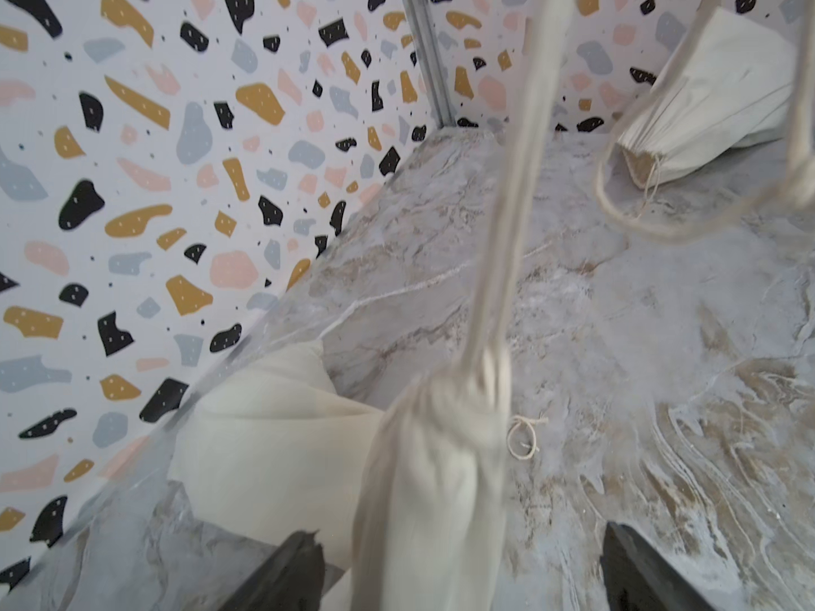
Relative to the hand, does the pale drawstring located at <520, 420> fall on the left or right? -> right
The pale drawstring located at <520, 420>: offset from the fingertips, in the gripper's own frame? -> Right: 5.4 centimetres, then down: 14.1 centimetres, then forward: 21.8 centimetres
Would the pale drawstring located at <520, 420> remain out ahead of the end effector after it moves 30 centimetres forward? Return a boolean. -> False
